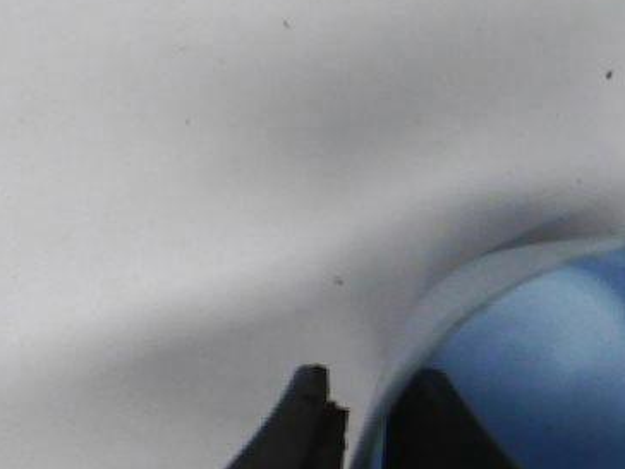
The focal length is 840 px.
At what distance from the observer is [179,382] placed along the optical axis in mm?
178

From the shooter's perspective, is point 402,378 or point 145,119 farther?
point 145,119

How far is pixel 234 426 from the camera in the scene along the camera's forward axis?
0.179 m

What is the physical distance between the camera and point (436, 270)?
0.570 feet

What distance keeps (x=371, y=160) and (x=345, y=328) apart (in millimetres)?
35

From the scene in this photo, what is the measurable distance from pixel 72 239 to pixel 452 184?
7.8 centimetres

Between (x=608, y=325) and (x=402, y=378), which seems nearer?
(x=402, y=378)

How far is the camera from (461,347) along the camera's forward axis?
0.178 m

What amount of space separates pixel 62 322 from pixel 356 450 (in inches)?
3.49

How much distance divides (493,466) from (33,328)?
0.379ft

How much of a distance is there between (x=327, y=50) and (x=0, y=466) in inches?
4.31

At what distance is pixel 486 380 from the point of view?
0.178 m

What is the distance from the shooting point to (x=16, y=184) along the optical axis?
177mm

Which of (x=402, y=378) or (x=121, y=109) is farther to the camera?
(x=121, y=109)

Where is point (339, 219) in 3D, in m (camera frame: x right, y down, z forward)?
(0.006, -0.003, 0.174)

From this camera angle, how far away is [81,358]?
179 mm

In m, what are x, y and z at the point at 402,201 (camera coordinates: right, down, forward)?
(0.019, -0.007, 0.173)

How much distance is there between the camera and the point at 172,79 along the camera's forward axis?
0.173 metres

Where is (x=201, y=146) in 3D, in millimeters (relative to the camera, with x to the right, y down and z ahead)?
(-22, -18, 174)

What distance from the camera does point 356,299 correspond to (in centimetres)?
17.5

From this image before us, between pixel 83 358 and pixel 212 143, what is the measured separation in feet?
0.170
